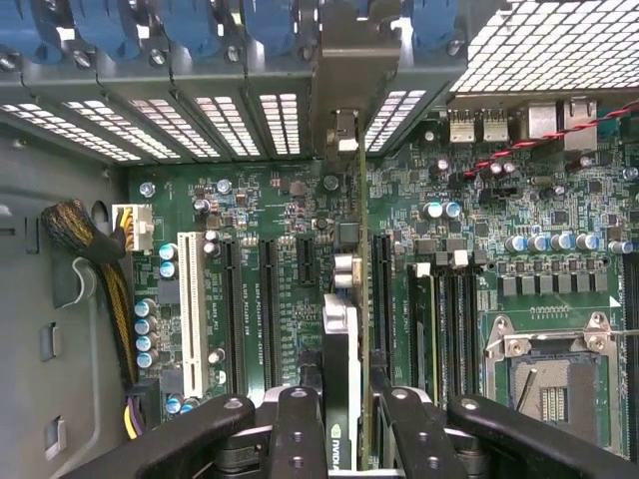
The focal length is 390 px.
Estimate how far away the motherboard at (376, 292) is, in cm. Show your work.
True size ~ 27.7 cm
Endpoints: (135, 292), (626, 292)
Size in pixels = 626 - 135 = 491 px
Distance = focal length * true size / size in pixels = 390 * 27.7 / 491 = 22.0 cm
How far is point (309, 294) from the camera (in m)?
0.22
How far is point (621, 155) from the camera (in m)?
0.22
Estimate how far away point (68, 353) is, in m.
0.17
